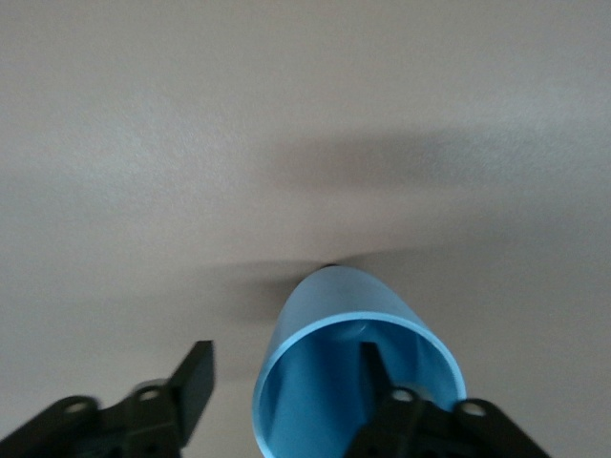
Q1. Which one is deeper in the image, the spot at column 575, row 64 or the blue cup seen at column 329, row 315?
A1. the spot at column 575, row 64

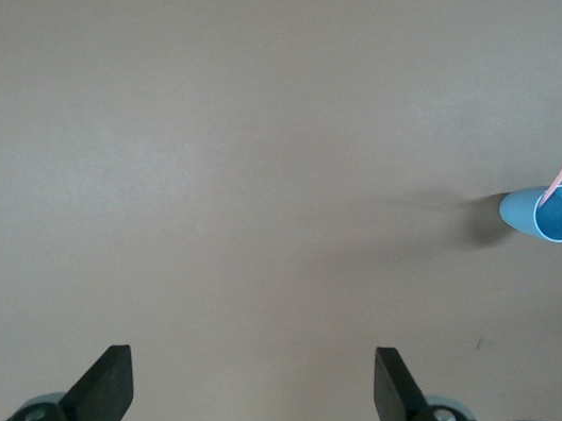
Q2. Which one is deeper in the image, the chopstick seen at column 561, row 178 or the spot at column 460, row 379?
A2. the spot at column 460, row 379

